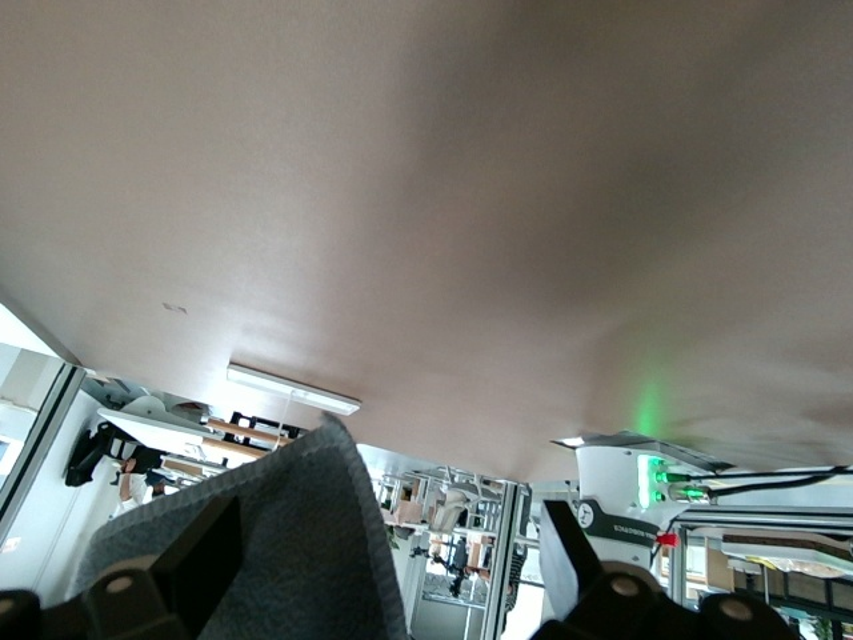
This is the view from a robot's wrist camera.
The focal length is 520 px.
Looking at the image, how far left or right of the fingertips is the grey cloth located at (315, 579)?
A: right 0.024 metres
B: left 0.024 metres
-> B
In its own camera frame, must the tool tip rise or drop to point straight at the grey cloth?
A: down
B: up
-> A
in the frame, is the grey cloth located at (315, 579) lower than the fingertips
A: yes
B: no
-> A
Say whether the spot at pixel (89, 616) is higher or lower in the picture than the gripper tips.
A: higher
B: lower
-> B
